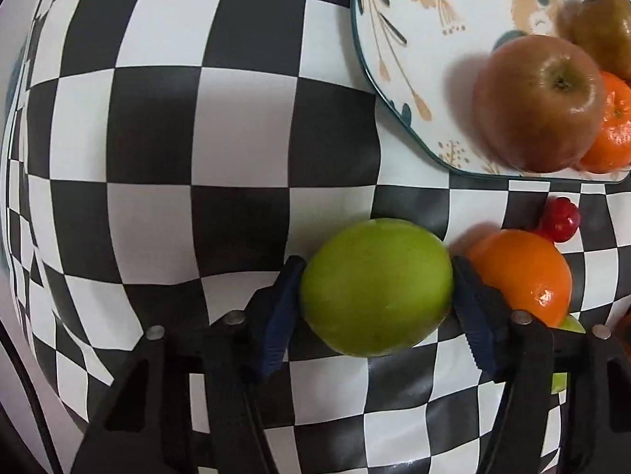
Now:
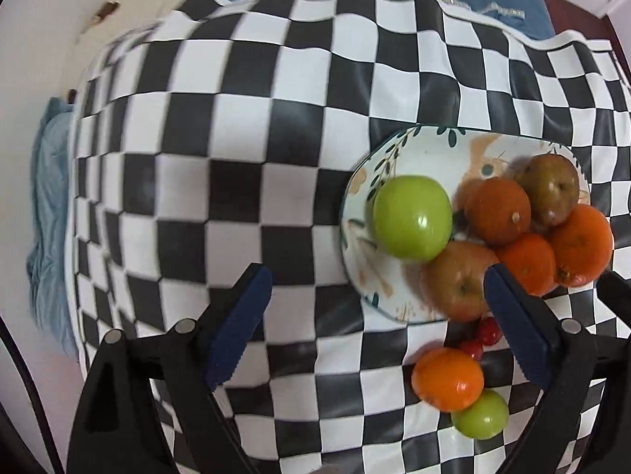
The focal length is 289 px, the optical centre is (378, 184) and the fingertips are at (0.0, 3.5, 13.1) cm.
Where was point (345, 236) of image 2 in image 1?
out of view
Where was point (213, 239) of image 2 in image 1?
out of view
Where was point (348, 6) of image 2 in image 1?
out of view
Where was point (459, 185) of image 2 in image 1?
[513, 3]
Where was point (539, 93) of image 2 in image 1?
out of view
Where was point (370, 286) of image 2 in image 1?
[396, 89]
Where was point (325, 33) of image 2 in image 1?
out of view
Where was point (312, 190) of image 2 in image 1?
out of view
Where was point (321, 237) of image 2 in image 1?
[319, 15]
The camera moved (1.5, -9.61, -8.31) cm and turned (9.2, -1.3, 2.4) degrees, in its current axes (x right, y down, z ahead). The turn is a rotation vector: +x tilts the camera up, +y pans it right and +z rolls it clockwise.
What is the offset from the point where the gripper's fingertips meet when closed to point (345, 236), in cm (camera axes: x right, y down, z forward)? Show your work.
In image 1: out of view, so can't triangulate
Estimated depth ≈ 19.7 cm
Right of the camera = (x - centre x) × depth / focal length = (345 - 378) × 19.7 / 289 = -2.2 cm
Down from the camera = (y - centre y) × depth / focal length = (236 - 184) × 19.7 / 289 = 3.5 cm
Offset = (right, down, depth) - fingertips = (-2.2, 3.5, 19.7) - (0.0, 3.5, 13.1) = (-2.2, 0.0, 6.6) cm
Between the fingers? no
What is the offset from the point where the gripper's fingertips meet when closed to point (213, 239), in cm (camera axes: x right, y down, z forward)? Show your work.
In image 1: out of view, so can't triangulate
Estimated depth ≈ 16.8 cm
Right of the camera ≈ -11.0 cm
Down from the camera ≈ 3.7 cm
Offset = (right, down, depth) - fingertips = (-11.0, 3.7, 16.8) - (0.0, 3.5, 13.1) = (-11.0, 0.2, 3.7) cm
Between the fingers? no
